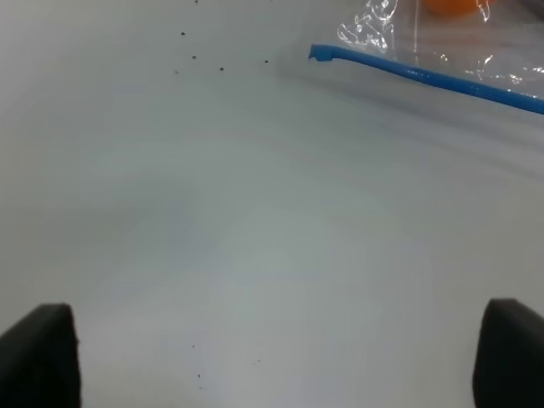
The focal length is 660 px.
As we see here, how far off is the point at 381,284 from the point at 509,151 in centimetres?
14.6

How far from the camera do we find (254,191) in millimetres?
452

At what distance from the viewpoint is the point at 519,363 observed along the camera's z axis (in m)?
0.106

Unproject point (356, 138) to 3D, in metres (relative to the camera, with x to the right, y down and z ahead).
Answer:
(0.061, -0.047, 0.479)

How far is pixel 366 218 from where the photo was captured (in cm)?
44.7

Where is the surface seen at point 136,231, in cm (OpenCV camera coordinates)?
(-8.8, 1.8, 43.5)

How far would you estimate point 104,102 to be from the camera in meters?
0.479

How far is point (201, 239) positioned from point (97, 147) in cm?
10.2

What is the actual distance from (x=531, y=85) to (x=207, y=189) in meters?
0.260

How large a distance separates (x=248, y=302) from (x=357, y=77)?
200 millimetres

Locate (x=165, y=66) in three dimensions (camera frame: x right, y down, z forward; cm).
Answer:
(-8.0, -10.4, 49.9)

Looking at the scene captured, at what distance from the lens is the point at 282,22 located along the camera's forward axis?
528 mm

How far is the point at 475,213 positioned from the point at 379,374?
0.134 metres

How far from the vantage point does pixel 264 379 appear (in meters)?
0.384

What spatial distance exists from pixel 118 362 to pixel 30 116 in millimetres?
193

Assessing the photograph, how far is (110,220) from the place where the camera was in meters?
0.438

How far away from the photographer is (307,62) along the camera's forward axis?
1.671 ft

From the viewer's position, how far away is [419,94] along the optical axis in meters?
0.503
